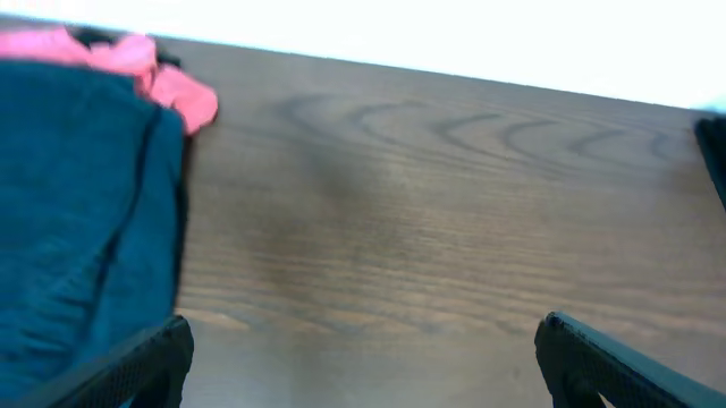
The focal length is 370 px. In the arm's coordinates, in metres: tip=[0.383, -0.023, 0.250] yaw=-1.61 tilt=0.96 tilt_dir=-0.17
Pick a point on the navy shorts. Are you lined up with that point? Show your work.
Navy shorts: pixel (79, 193)
Spot straight below the gripper: (306, 380)
Error right in the image ≈ -0.208 m
Error up in the image ≈ 0.138 m
Image right, in the arm's axes = (cos(yaw), sin(yaw)) = (cos(-1.61), sin(-1.61)) = (-0.039, -0.999)
Image up, in the arm's axes = (-sin(yaw), cos(yaw)) = (0.999, -0.039)
Move = error right × image right + error up × image up = -0.208 × (-0.039, -0.999) + 0.138 × (0.999, -0.039) = (0.146, 0.202) m
Goal = tip + move = (0.383, -0.023) + (0.146, 0.202) = (0.529, 0.179) m
Distance to move = √(0.146² + 0.202²) = 0.249 m
Lined up (within 0.02 m)? 0.249 ≥ 0.02, so no
